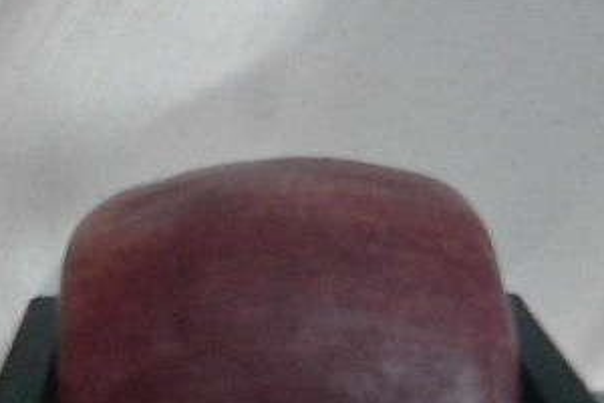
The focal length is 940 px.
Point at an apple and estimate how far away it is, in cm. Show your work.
Position in the image: (290, 383)
Opposite edges: (57, 378), (516, 378)
Apparent size = 516 - 57 = 459 px
Actual size: about 6.0 cm
Distance from the camera = focal length * actual size / apparent size = 940 * 6.0 / 459 = 12.3 cm
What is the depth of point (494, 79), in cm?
19.3
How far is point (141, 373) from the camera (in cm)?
12.1
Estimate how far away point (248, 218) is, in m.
0.13
